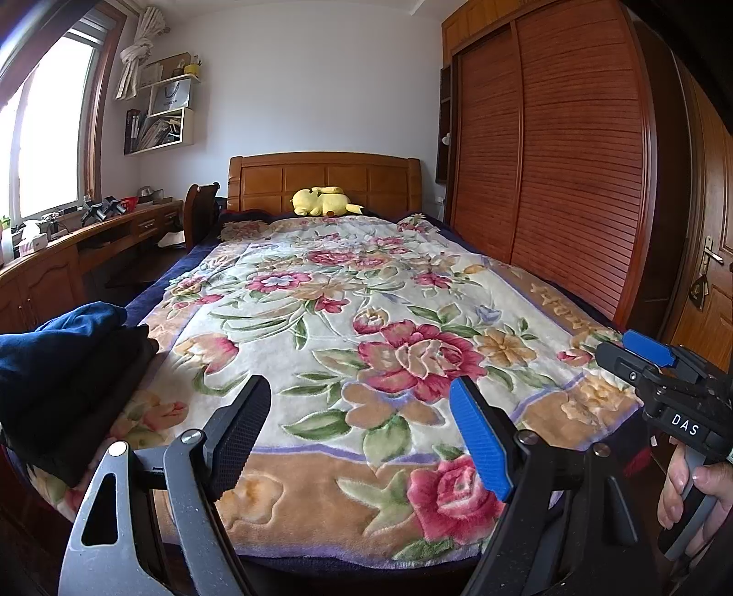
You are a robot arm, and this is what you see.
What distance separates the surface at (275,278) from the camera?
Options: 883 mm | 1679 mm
883 mm
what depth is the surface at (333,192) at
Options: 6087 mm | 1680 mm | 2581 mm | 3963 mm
1680 mm
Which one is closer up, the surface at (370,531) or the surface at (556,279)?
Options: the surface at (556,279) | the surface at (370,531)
the surface at (370,531)
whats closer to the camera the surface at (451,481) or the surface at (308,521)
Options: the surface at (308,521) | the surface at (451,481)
the surface at (308,521)
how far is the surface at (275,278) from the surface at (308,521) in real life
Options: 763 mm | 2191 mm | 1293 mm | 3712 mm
763 mm
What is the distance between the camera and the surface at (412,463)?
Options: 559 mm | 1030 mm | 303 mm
303 mm
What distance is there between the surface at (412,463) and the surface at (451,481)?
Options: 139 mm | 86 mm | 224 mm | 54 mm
54 mm
